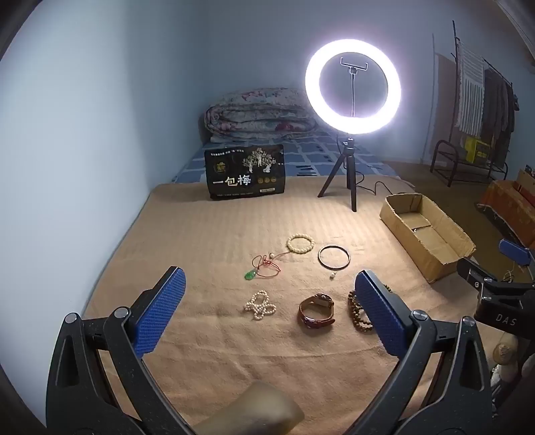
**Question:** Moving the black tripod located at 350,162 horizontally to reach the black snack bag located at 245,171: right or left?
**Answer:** left

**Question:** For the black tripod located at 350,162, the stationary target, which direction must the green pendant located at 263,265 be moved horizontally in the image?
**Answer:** right

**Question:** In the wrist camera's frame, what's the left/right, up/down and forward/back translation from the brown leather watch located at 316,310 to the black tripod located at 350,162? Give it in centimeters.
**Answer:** 14.8 centimeters to the right, then 30.2 centimeters up, then 22.2 centimeters forward

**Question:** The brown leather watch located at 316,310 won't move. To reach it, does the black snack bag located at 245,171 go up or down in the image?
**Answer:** down

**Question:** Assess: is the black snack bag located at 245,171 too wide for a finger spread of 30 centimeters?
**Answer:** nope

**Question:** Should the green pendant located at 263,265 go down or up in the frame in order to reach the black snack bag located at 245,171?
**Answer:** up

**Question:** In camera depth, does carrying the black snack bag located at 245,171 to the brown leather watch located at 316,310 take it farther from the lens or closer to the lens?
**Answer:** closer

